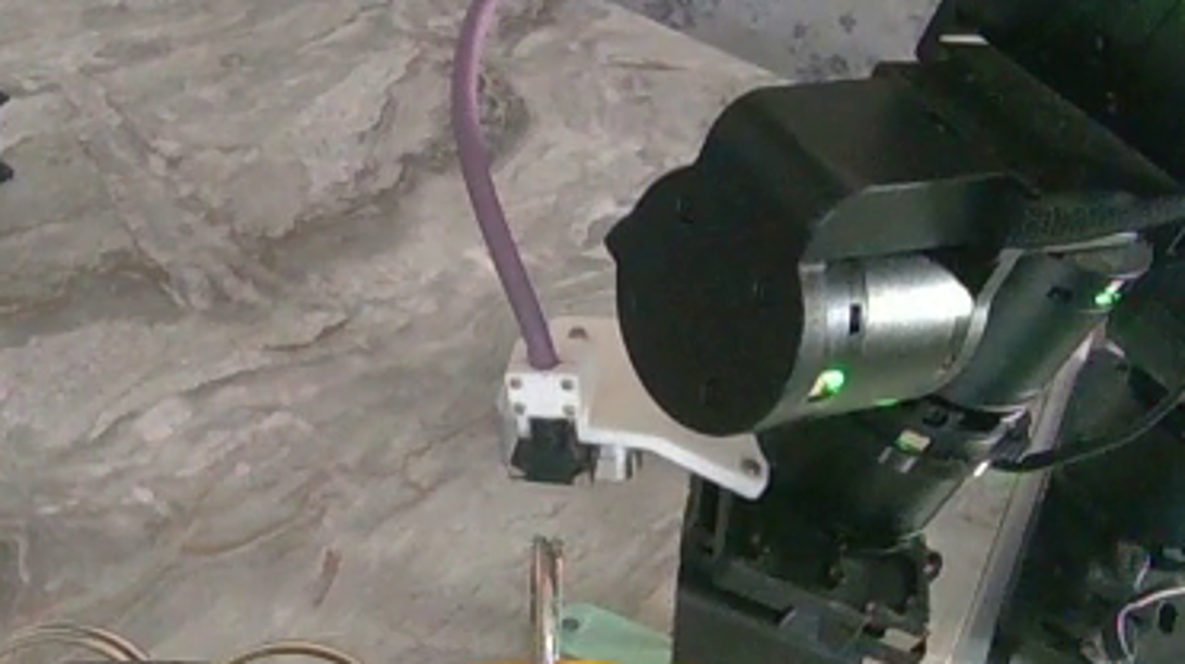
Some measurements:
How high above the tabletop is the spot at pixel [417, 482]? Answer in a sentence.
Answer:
The spot at pixel [417, 482] is 0 cm above the tabletop.
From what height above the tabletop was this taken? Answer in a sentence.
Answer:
The lens's height over the tabletop is 35 cm.
